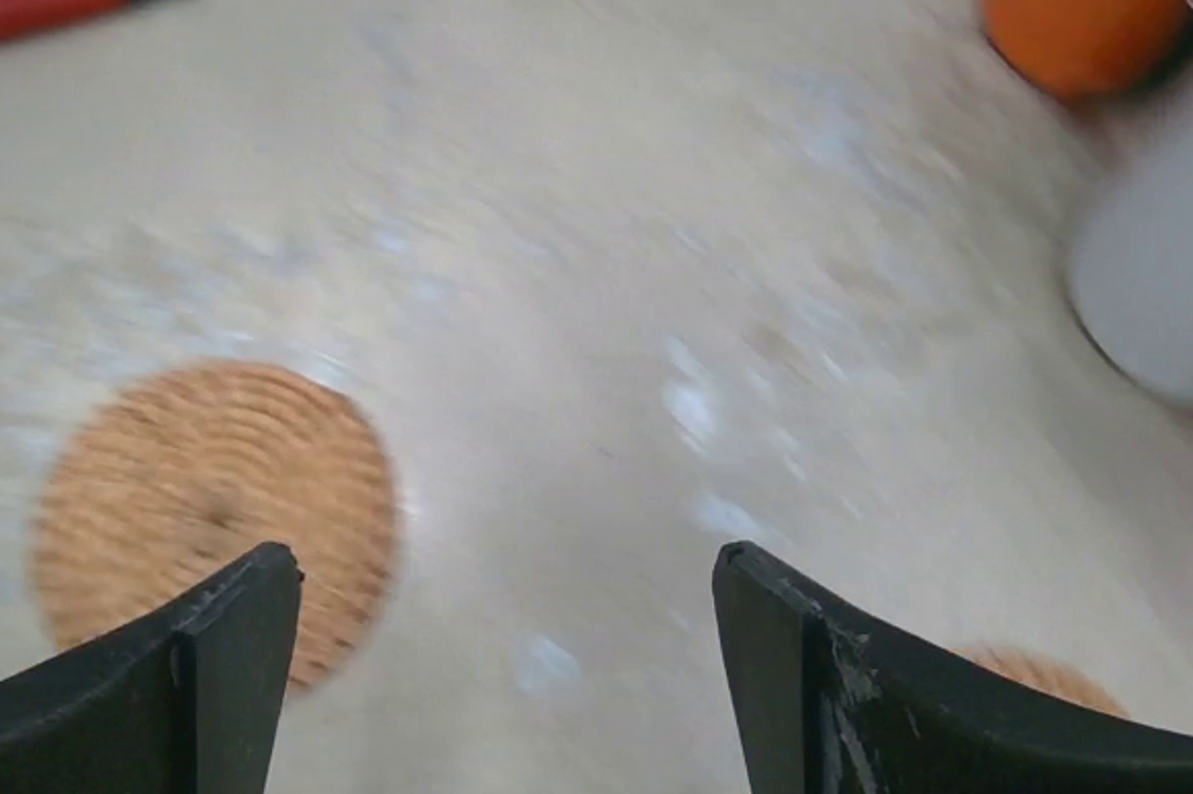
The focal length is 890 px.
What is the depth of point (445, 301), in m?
0.289
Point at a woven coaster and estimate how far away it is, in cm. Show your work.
Position in the image: (226, 461)
Endpoints: (48, 485), (394, 547)
Size in the image = sqrt((394 - 48)^2 + (547 - 485)^2) = 352 px
Actual size: about 10.6 cm
Distance = focal length * actual size / size in the image = 890 * 10.6 / 352 = 26.8 cm
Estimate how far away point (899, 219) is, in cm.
30.3
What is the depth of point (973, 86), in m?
0.321
